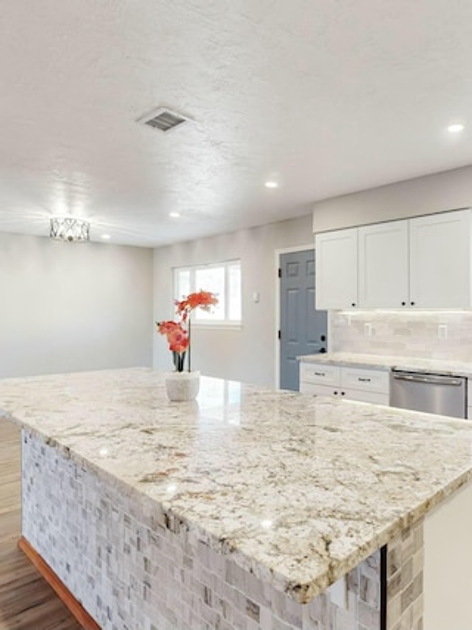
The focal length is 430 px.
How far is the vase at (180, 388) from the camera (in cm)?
190.8
